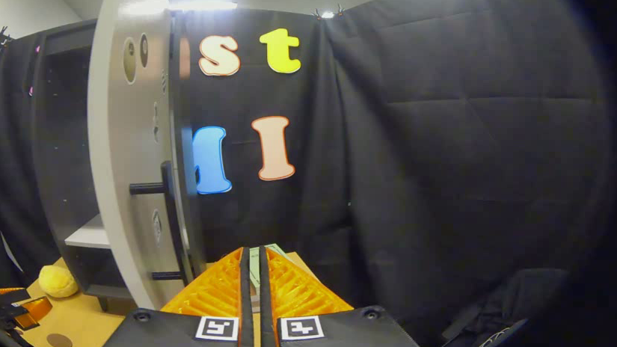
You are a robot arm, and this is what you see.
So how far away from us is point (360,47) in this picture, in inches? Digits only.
36.0

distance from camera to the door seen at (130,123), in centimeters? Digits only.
13.9

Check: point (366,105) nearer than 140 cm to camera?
yes

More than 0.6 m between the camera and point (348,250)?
yes

